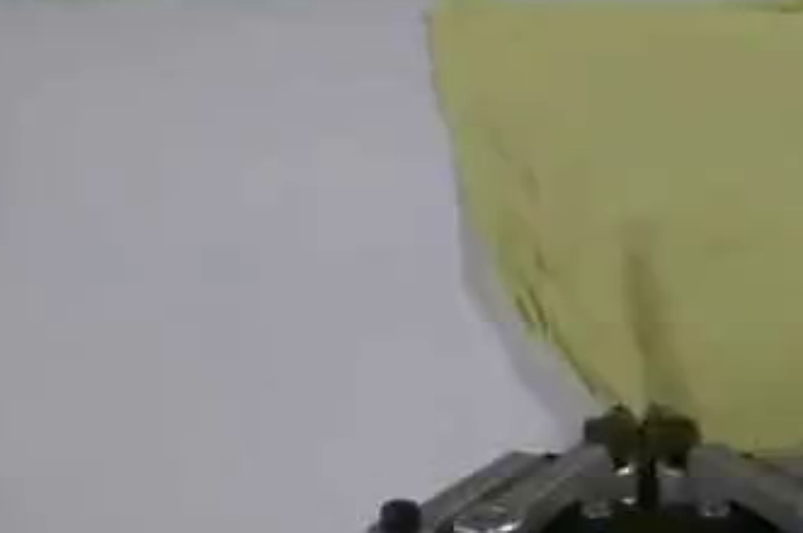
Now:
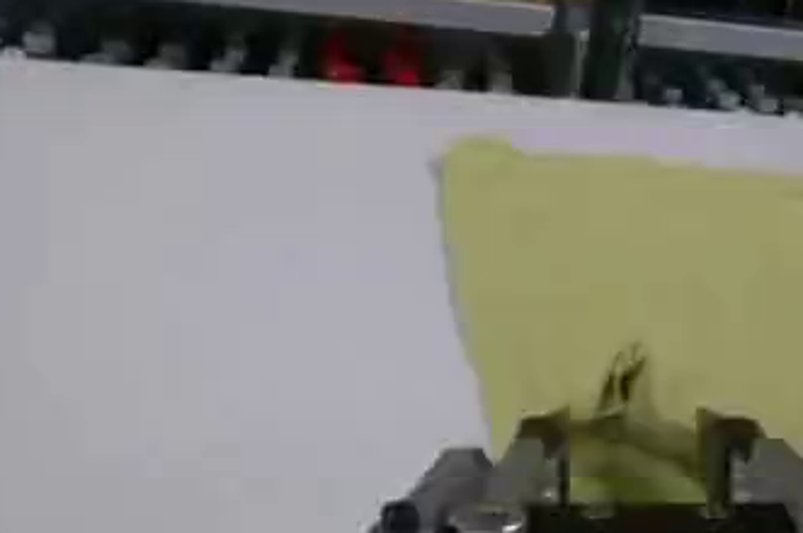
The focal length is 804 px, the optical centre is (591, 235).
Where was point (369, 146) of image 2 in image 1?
[350, 28]
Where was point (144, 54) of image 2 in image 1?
hidden
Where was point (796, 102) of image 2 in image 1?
out of view
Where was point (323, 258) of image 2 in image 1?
[317, 103]
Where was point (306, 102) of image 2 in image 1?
[294, 3]
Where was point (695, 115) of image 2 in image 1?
out of view
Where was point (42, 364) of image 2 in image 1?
[111, 183]
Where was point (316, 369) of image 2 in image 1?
[318, 169]
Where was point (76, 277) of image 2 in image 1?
[125, 131]
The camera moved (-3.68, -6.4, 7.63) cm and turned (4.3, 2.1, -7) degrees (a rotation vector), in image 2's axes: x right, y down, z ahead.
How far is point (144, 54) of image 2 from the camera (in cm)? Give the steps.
Match in image 1: hidden, so can't triangulate
Estimated depth: about 106.4 cm
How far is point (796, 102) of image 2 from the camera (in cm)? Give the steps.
Match in image 1: out of view, so can't triangulate
Estimated depth: about 130.5 cm
